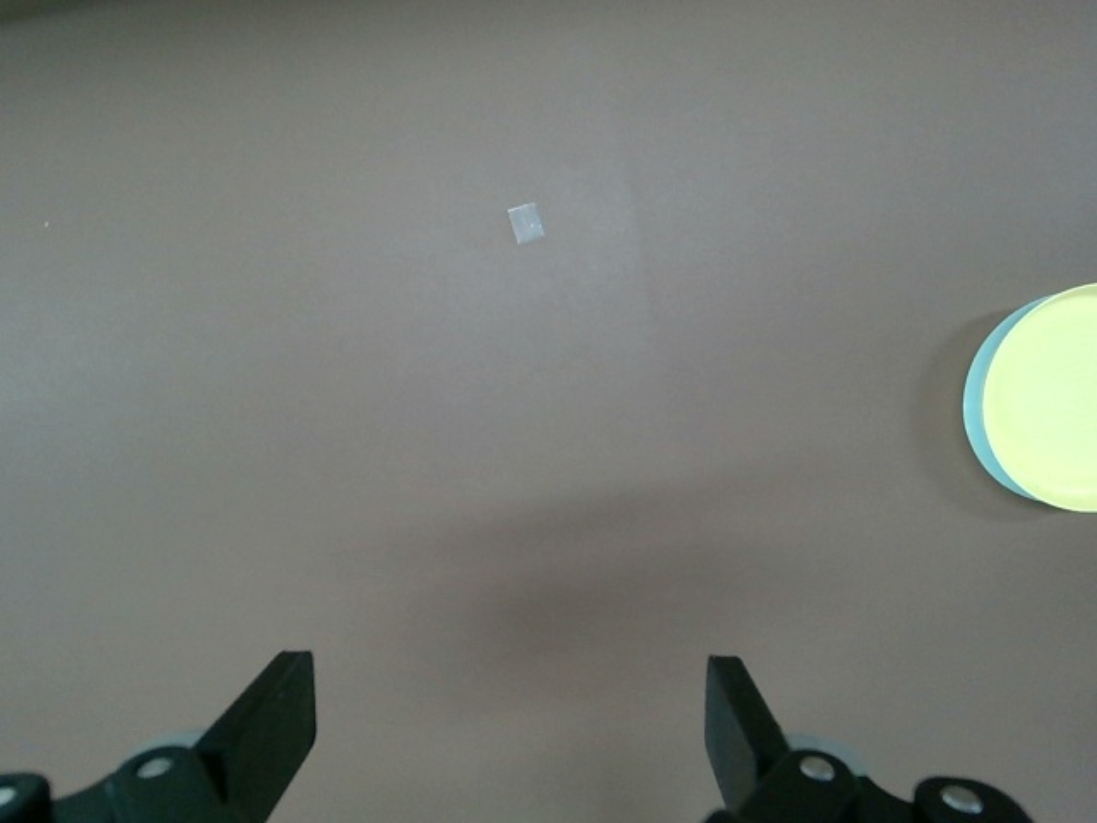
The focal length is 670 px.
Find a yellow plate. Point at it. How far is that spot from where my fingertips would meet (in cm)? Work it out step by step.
Where the fingertips would meet: pixel (512, 670), depth: about 16.4 cm
Yellow plate: pixel (1049, 398), depth: about 54.7 cm
Forward = object depth - fingertip depth = 54.7 - 16.4 = 38.3 cm
Right of the fingertips: about 42.2 cm
Down from the fingertips: about -7.9 cm
Straight-line distance = sqrt(forward^2 + right^2 + down^2) = sqrt(38.3^2 + 42.2^2 + (-7.9)^2) = 57.5 cm
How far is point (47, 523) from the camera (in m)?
0.605
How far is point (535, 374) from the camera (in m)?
0.573
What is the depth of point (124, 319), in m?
0.580
